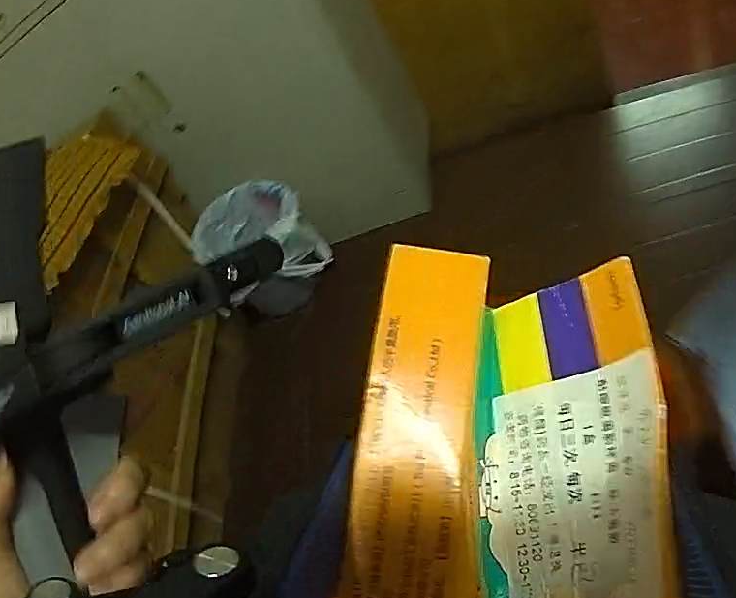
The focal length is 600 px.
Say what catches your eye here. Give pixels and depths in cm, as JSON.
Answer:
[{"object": "orange medicine box", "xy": [502, 499], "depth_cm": 11.0}]

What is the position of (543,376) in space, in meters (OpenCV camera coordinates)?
(0.037, 0.017, 0.121)

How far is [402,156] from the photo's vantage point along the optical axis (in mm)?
1250

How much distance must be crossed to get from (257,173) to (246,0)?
0.41 m

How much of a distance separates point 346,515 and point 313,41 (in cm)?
107.3

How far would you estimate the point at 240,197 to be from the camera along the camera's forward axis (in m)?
1.29

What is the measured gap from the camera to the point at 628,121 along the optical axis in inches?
51.79

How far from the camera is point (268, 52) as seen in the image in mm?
1058

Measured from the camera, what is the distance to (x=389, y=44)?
4.655 ft

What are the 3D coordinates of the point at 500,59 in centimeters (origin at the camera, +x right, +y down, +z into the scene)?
(32.2, -62.5, 143.7)

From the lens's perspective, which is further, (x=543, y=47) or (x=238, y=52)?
(x=543, y=47)

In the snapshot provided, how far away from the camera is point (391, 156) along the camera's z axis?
124.2 centimetres

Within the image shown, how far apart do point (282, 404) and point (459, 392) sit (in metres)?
1.13

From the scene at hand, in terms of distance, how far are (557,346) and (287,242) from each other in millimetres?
1097

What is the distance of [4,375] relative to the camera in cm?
18.5

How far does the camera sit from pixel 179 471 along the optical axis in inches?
40.46

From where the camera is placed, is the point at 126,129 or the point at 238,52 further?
the point at 126,129

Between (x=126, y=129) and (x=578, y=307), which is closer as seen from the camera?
(x=578, y=307)
